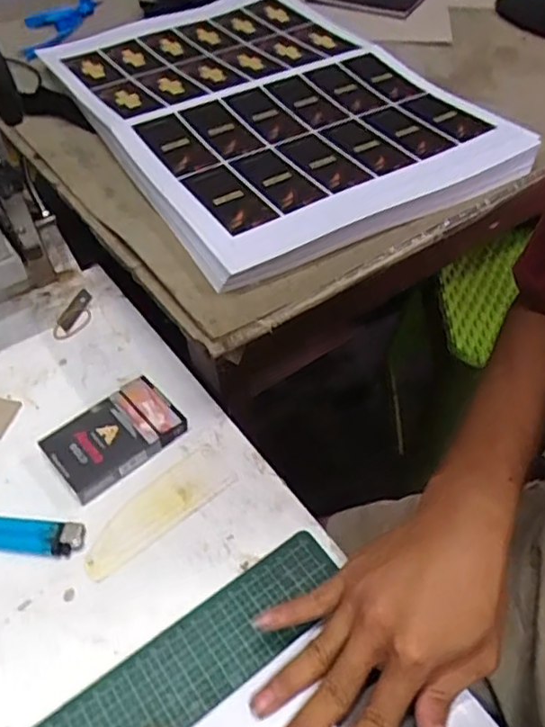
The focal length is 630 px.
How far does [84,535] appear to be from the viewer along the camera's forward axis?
45.7 cm

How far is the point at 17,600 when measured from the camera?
43.5cm

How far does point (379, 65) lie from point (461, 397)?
24.02 inches

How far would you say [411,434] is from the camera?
1120 mm

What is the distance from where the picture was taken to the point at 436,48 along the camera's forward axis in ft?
2.443

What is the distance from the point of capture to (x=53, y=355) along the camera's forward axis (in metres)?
0.575

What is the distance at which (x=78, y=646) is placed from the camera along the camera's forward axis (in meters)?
0.415

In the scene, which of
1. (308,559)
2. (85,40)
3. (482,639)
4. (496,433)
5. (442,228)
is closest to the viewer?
(482,639)

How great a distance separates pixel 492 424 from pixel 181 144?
377mm

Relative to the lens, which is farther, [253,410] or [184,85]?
[253,410]

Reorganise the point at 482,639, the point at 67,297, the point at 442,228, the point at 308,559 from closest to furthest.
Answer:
the point at 482,639
the point at 308,559
the point at 442,228
the point at 67,297

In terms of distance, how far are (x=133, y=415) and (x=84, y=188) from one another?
0.234 metres

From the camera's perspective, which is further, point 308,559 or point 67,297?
point 67,297

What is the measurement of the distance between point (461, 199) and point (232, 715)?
43.3cm

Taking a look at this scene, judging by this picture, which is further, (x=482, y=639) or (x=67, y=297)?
(x=67, y=297)

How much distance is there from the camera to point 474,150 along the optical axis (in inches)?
22.41

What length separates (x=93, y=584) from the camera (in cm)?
44.0

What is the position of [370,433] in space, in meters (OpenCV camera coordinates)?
(0.212, 0.149, 1.367)

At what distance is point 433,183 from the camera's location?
21.14 inches

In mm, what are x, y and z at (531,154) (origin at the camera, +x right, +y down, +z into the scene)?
(236, -191, 571)

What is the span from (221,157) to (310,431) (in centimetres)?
88.7

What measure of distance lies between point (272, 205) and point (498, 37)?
46.8cm

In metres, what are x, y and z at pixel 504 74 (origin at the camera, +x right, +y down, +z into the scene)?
(0.273, -0.339, 0.731)
